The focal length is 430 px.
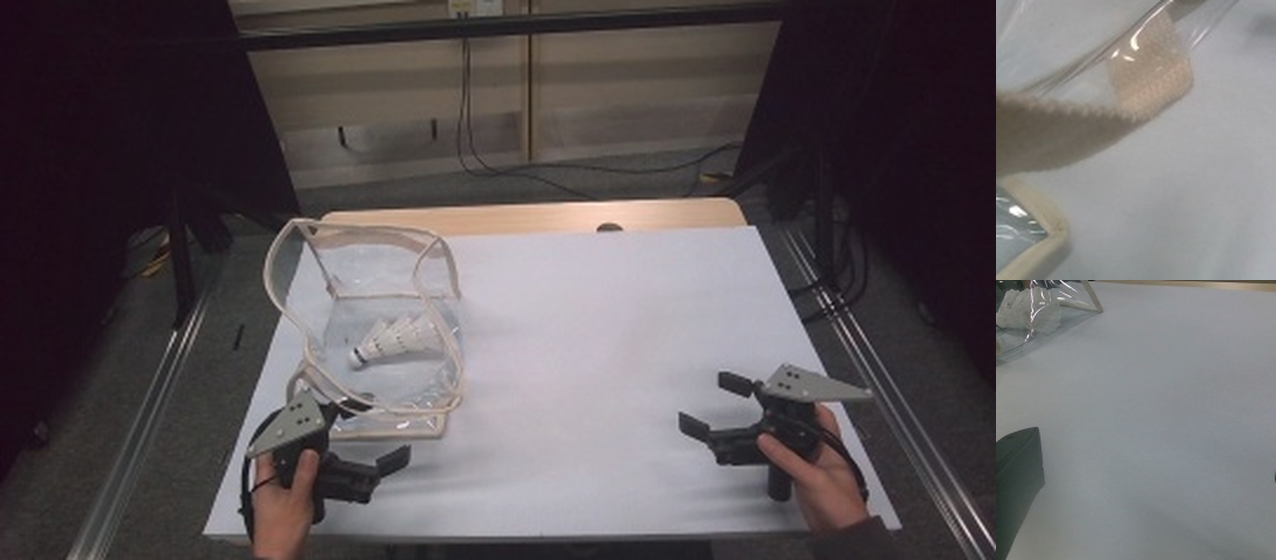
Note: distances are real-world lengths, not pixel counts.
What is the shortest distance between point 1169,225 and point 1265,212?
6.0cm

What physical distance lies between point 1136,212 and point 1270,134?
5.40 inches

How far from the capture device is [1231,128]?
12.02 inches

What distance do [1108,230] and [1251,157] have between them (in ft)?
0.397

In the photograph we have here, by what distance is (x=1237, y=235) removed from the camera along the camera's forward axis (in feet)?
0.746

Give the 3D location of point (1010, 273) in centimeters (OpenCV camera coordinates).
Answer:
(-4.8, 5.1, 15.8)

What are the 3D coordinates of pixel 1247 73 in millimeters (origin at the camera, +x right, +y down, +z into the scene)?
(91, -57, 381)

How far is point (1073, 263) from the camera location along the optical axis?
0.183 meters

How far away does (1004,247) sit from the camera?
171mm

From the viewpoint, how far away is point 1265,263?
218mm

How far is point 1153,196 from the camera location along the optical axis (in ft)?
0.756

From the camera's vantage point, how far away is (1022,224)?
0.593ft

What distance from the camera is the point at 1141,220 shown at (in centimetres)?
21.5

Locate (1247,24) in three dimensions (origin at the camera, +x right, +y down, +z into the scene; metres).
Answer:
(0.115, -0.124, 0.479)

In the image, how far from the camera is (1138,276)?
0.189 metres
